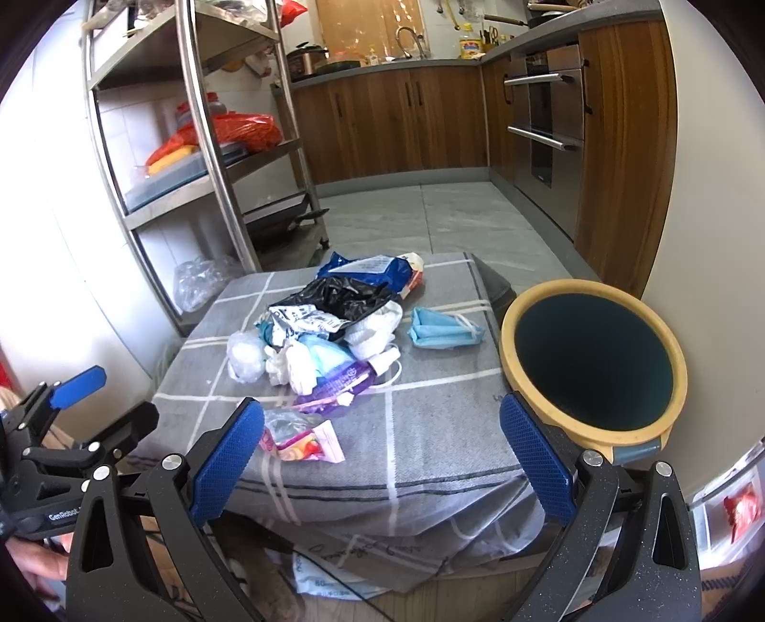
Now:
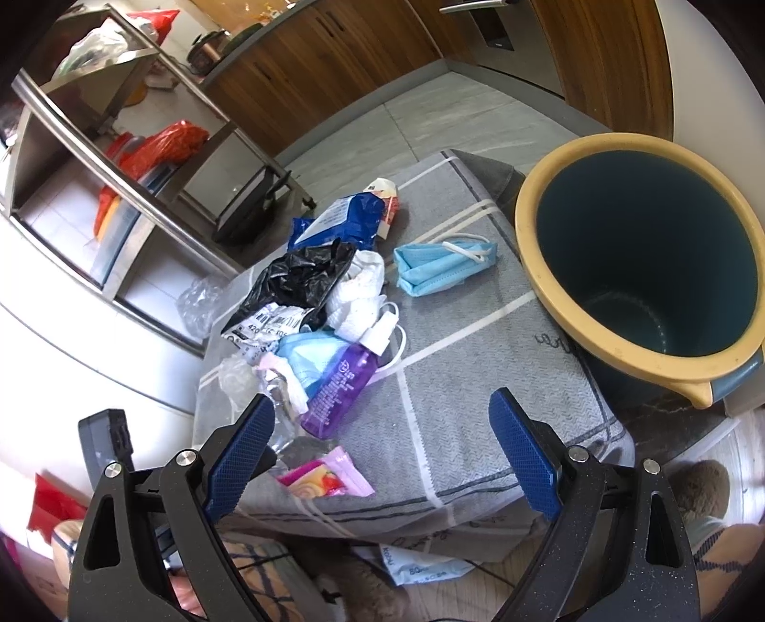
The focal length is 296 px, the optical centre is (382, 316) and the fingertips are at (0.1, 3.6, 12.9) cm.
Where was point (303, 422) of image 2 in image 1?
[302, 404]
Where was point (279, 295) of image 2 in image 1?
[324, 301]
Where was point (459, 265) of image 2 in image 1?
[456, 335]
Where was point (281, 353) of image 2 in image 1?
[304, 344]
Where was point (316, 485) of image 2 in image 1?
[298, 450]
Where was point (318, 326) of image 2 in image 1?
[334, 338]
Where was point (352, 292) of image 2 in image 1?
[378, 323]
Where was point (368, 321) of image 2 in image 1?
[378, 349]
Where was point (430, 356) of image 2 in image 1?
[414, 389]
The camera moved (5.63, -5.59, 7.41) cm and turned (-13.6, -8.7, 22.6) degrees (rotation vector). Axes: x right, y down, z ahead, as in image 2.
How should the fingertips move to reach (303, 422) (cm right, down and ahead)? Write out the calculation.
In image 1: (302, 404)
Lens distortion: small
Without the rotation = (302, 404) rotated by (13.6, 8.7, -22.6) degrees = (374, 345)
Parallax in y = 345 - 422 = -77 px
Pixels from centre = 345 - 316 = 29 px
Depth = (focal length × move down - pixels from centre × move ahead) / parallax = (296 × (-5.59) - 29 × 7.41) / (-77) = (-1654.64 - 214.89) / (-77) = -1869.53 / (-77) = 24.3 cm
Right of the camera ≈ -7.0 cm
Down from the camera ≈ 9.3 cm
Offset = (right, down, depth) - fingertips = (-7.0, 9.3, 24.3) - (0.1, 3.6, 12.9) = (-7.1, 5.7, 11.4) cm
Between the fingers? no
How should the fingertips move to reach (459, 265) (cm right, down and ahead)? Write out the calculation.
In image 1: (456, 335)
Lens distortion: small
Without the rotation = (456, 335) rotated by (13.6, 8.7, -22.6) degrees = (495, 223)
Parallax in y = 223 - 265 = -42 px
Pixels from centre = 223 - 316 = -93 px
Depth = (focal length × move down - pixels from centre × move ahead) / parallax = (296 × (-5.59) - (-93) × 7.41) / (-42) = (-1654.64 - (-689.13)) / (-42) = -965.51 / (-42) = 23.0 cm
Right of the camera ≈ 6.2 cm
Down from the camera ≈ -4.1 cm
Offset = (right, down, depth) - fingertips = (6.2, -4.1, 23.0) - (0.1, 3.6, 12.9) = (6.1, -7.7, 10.1) cm
Between the fingers? no
